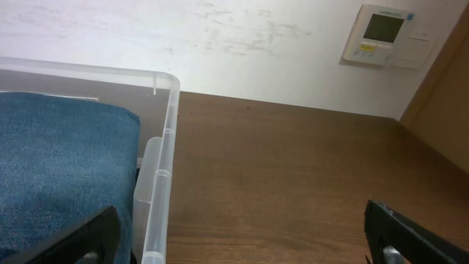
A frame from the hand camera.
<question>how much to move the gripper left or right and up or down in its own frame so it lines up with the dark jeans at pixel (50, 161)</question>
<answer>left: 5.8 in and down: 1.2 in</answer>
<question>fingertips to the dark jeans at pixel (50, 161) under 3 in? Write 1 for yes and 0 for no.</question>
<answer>0</answer>
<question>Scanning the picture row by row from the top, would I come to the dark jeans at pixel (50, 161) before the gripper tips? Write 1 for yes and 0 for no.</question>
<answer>1</answer>
